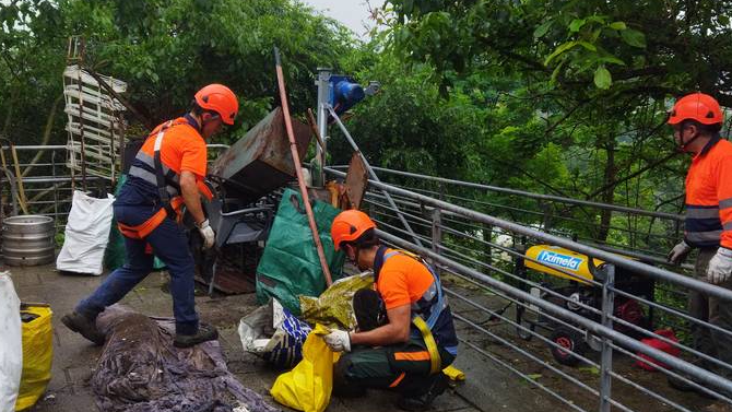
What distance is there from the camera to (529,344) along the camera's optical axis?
555cm

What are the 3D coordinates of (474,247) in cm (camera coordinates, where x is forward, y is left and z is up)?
(1084, -173, -66)

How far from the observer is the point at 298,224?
5.78 metres

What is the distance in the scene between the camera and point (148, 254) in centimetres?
493

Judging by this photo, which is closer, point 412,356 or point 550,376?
point 412,356

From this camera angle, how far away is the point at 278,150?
20.3 feet

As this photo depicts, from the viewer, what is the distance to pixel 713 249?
4396mm

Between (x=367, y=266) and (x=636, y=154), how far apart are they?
5.39 meters

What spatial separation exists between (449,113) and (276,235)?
19.0 ft

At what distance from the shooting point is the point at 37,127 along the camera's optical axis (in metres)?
11.3

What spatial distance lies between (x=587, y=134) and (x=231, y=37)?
544cm

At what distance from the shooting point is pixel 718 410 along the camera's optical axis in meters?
4.15

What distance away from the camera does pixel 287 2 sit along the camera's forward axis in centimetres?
1373

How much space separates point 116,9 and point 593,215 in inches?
279

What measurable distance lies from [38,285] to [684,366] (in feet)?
19.4

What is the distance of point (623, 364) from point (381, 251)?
92.1 inches

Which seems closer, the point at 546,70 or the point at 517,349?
the point at 517,349

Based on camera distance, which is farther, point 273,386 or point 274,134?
point 274,134

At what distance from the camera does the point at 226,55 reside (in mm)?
10806

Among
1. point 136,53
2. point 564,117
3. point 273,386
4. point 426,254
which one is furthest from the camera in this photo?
point 136,53

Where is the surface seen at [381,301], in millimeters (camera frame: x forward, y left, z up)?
(4148, -96, -579)

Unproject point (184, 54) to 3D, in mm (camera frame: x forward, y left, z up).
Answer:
(10589, 2818, 2352)

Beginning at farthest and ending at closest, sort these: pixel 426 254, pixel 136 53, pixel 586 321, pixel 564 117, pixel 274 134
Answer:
pixel 136 53, pixel 564 117, pixel 274 134, pixel 426 254, pixel 586 321
